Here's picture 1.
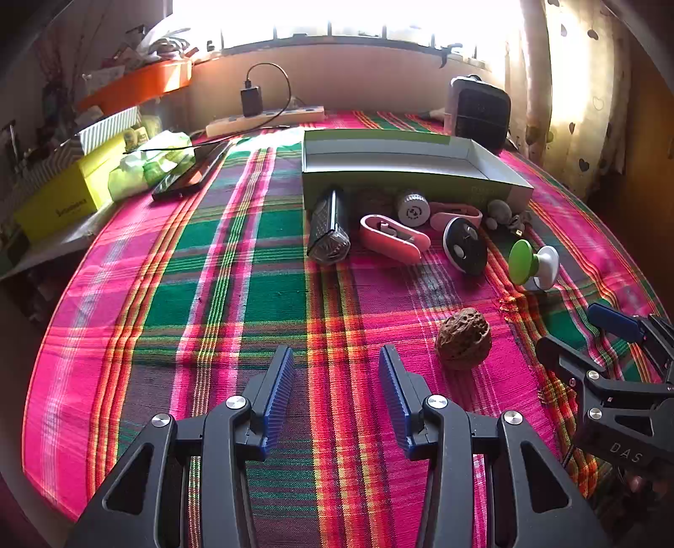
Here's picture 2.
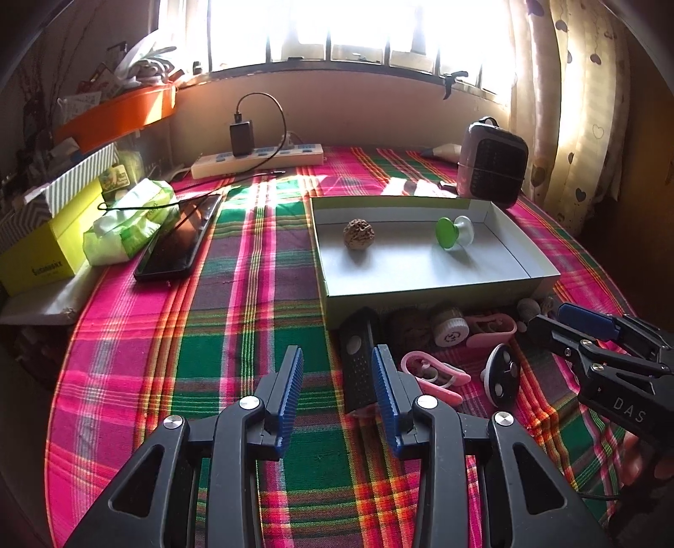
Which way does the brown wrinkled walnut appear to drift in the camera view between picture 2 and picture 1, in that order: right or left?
right

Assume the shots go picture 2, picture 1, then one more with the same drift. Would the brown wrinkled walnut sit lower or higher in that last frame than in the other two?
lower

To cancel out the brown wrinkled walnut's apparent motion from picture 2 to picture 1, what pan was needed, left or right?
right

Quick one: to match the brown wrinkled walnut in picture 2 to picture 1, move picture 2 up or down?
down

